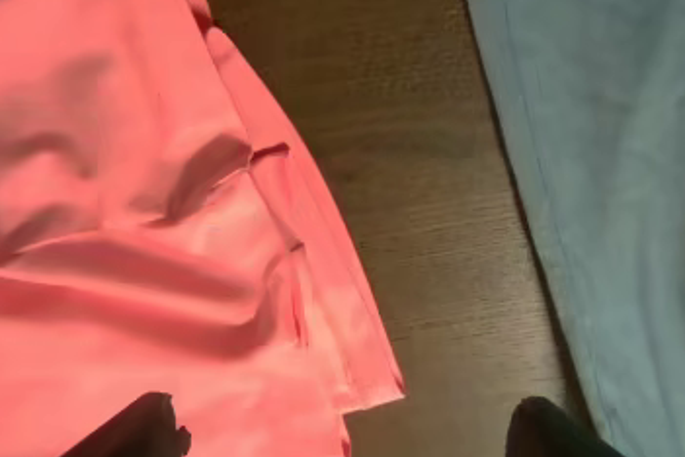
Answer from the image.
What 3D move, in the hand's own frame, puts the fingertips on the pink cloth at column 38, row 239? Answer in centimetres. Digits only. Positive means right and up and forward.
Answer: -12.1, -4.8, 14.7
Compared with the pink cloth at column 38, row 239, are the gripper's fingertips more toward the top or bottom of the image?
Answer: bottom
